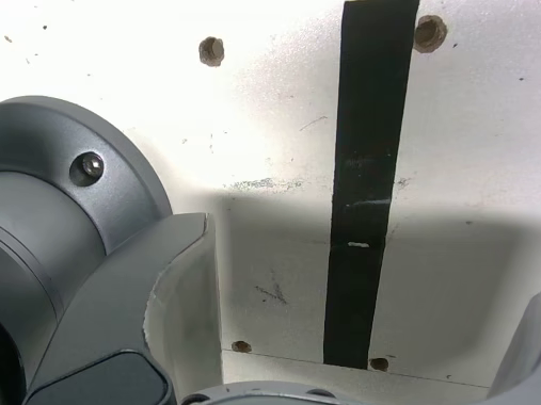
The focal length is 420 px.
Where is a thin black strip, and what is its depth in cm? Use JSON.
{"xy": [363, 182], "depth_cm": 14.6}
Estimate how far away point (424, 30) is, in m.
0.116
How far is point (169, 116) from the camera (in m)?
0.152
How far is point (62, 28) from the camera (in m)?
0.144
